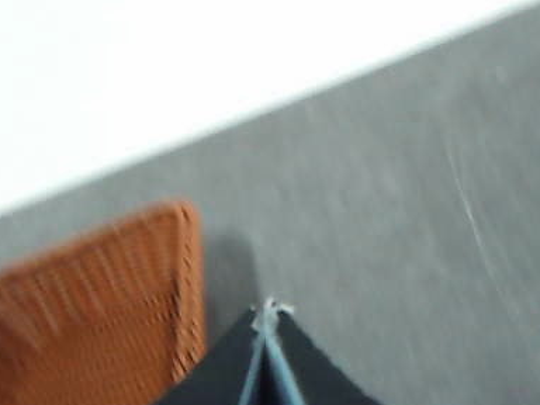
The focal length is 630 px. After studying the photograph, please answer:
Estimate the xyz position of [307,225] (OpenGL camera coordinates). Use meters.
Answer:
(0.030, -0.019, -0.505)

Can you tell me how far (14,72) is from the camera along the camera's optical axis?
704mm

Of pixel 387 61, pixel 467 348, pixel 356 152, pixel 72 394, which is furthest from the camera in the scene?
pixel 387 61

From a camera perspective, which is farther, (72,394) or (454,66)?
(454,66)

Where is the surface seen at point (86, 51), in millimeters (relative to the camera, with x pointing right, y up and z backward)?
(-203, 167, -702)

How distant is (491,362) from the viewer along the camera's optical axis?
1.082ft

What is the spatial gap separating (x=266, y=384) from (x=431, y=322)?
274mm

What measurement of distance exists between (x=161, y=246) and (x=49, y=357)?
109 millimetres

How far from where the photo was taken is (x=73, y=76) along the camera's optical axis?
2.343ft

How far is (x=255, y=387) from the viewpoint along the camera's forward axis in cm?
10.6

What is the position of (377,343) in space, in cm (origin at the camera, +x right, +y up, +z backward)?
(6.3, -8.2, -36.9)

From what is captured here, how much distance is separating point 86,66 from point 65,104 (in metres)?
0.05

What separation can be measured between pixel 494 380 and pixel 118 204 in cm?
45.5

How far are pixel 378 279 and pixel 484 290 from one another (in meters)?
0.07

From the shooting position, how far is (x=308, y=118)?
2.271ft

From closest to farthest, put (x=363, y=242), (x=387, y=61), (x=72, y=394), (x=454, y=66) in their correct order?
(x=72, y=394)
(x=363, y=242)
(x=454, y=66)
(x=387, y=61)

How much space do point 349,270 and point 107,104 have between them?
1.365 feet

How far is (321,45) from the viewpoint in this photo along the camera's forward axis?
2.393ft

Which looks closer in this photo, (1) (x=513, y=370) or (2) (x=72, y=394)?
(1) (x=513, y=370)

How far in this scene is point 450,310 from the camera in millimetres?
371

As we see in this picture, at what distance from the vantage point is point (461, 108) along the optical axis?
582 mm

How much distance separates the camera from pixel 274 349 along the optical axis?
0.354 ft
